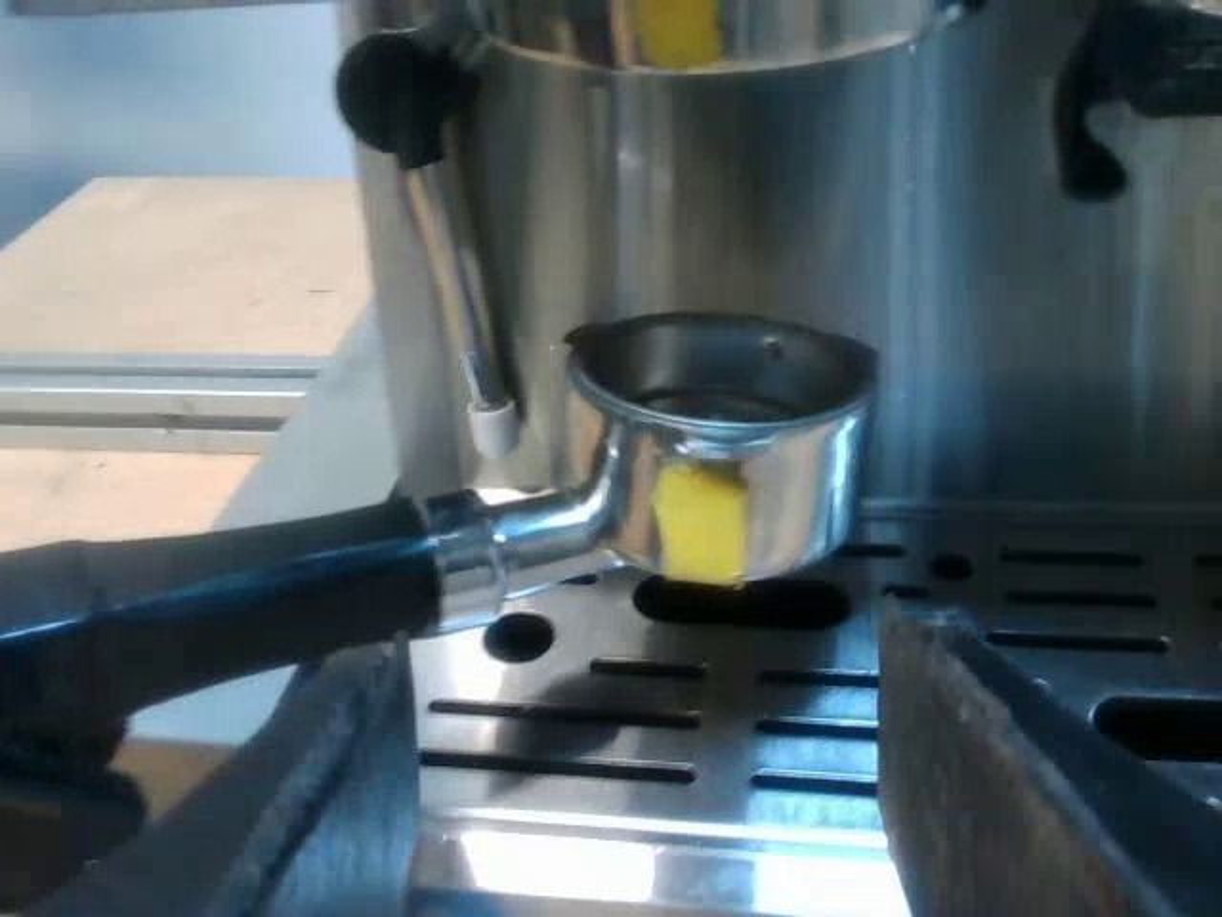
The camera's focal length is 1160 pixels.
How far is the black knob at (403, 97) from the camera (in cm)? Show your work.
Physical span ≈ 2.7 cm
Edge pixels: (336, 70), (451, 117)
Span in the image = √((451 - 336)² + (117 - 70)²) = 124 px
Depth = focal length × physical span / span in the image = 1160 × 2.7 / 124 = 25.3 cm
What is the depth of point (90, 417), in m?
0.49
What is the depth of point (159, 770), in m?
0.29
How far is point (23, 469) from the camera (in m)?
0.48
